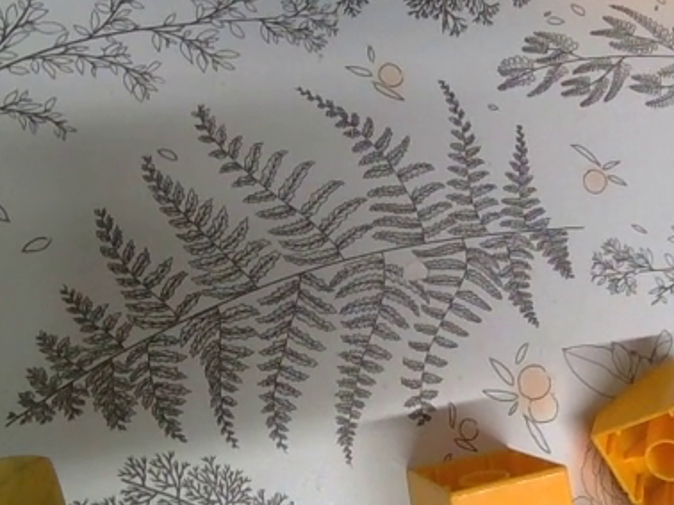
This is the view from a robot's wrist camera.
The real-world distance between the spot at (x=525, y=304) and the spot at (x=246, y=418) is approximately 8.6 cm.
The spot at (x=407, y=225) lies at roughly 19.9 cm from the camera.
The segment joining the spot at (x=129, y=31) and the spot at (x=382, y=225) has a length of 8.6 cm.
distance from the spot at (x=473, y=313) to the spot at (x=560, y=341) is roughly 3.0 cm
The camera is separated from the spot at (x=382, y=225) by 19.7 cm.
